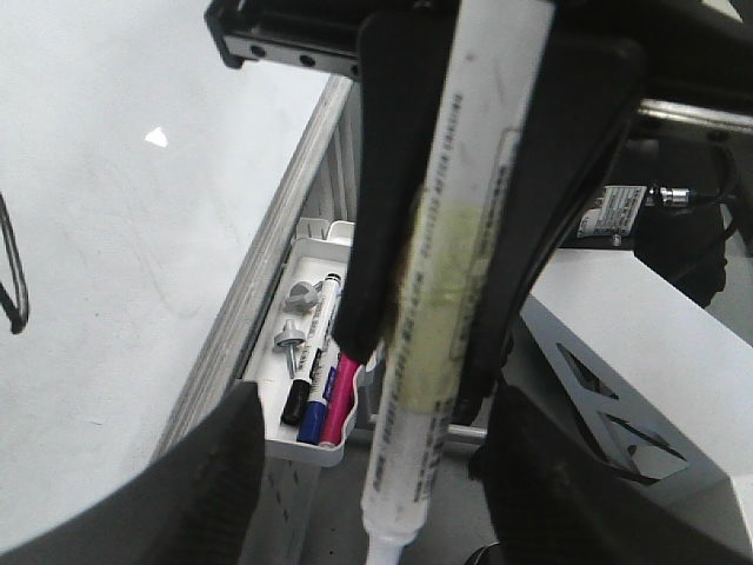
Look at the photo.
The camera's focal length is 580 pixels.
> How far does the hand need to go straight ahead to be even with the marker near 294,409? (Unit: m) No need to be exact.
0.28
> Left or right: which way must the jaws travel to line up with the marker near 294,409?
left
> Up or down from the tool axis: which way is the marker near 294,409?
down
